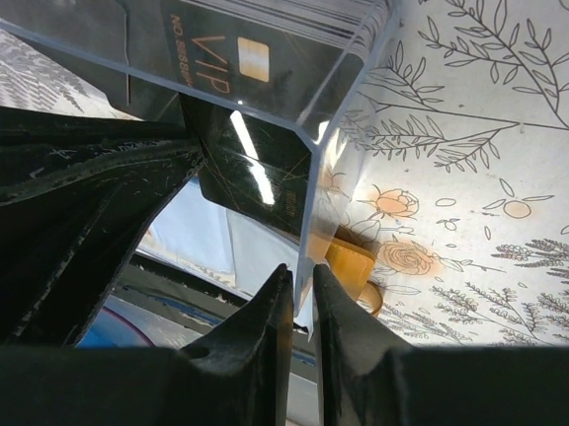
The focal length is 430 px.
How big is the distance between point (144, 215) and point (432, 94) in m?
0.098

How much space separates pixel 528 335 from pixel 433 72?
155 mm

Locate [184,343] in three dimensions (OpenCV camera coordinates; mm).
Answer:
(-131, 172, 566)

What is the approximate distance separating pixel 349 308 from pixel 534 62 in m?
0.082

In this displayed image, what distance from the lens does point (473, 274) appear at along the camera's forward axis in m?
0.191

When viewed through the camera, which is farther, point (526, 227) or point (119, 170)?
point (526, 227)

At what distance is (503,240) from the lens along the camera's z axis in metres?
0.166

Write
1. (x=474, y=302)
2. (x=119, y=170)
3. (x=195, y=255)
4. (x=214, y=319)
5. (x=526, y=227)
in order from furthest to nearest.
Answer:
(x=214, y=319) → (x=195, y=255) → (x=474, y=302) → (x=526, y=227) → (x=119, y=170)

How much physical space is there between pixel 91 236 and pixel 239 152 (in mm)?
52

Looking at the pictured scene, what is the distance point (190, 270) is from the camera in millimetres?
352

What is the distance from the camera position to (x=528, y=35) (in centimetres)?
10.6

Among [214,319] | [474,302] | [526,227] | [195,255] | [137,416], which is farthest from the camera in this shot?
[214,319]

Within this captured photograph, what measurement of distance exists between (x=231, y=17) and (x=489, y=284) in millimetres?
159

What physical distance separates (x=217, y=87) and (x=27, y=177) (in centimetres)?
4.7

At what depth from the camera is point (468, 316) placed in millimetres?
219

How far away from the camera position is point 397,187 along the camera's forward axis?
0.561 ft

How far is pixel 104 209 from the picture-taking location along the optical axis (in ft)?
0.399

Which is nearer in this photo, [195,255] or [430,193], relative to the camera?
[430,193]

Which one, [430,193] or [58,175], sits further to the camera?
[430,193]

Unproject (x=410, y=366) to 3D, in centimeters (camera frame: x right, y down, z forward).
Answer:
(1.0, 1.2, 3.3)

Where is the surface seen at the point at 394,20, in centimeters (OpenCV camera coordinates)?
(3.0, -5.2, 11.4)

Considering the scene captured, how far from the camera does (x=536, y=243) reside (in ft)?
0.521

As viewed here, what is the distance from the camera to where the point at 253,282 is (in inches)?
11.12
